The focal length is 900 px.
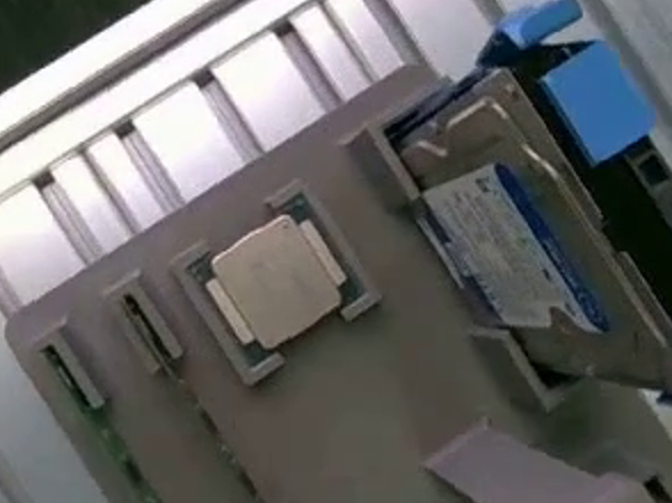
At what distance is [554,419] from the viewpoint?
15.24 inches

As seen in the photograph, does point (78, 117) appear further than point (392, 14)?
No

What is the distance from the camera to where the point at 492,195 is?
0.943ft

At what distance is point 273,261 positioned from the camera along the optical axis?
35.6cm

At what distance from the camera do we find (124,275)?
1.181 ft

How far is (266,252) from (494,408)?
116mm

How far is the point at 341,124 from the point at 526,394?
5.14 inches

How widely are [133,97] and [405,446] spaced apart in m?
0.184

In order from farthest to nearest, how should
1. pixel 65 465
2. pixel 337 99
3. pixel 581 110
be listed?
pixel 337 99
pixel 65 465
pixel 581 110

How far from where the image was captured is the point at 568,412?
38.8cm

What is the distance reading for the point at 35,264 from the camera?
36.1 cm

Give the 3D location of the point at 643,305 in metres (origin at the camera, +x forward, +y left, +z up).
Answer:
(0.245, -0.079, -0.014)

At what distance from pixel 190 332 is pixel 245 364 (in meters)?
0.027

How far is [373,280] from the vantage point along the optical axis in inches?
14.78

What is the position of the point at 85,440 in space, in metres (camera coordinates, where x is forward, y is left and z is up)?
(0.356, 0.102, -0.077)

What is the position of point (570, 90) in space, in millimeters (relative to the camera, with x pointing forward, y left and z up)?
(231, -57, 40)

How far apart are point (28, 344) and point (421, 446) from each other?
0.166 meters

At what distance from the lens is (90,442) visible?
0.356 m

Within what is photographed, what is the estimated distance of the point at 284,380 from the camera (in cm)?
36.7

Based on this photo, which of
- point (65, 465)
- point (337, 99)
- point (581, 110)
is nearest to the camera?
point (581, 110)

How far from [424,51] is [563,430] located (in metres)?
0.169

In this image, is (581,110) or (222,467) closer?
(581,110)

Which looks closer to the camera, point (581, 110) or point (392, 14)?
point (581, 110)
